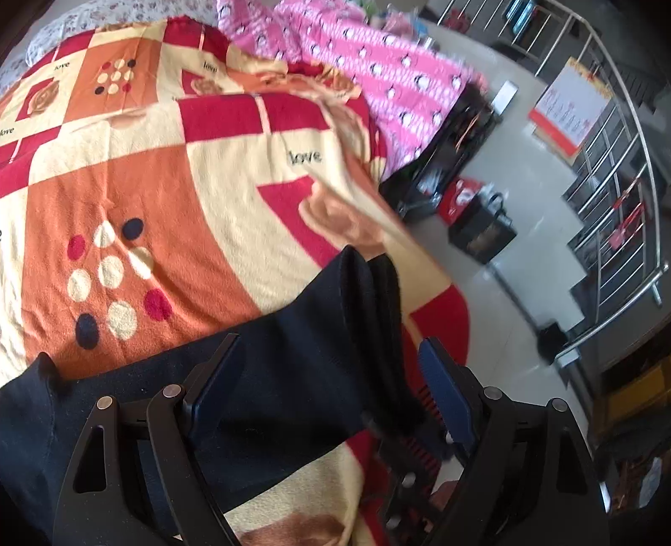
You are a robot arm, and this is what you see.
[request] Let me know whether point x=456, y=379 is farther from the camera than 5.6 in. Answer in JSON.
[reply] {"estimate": false}
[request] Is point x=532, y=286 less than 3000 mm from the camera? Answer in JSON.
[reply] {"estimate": true}
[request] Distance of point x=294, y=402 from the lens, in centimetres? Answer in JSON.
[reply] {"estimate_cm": 17.4}
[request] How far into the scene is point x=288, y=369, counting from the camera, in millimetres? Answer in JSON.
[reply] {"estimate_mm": 185}
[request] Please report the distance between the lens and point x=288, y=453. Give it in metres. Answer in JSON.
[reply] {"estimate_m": 0.152}
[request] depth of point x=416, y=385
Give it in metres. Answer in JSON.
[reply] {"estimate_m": 0.226}
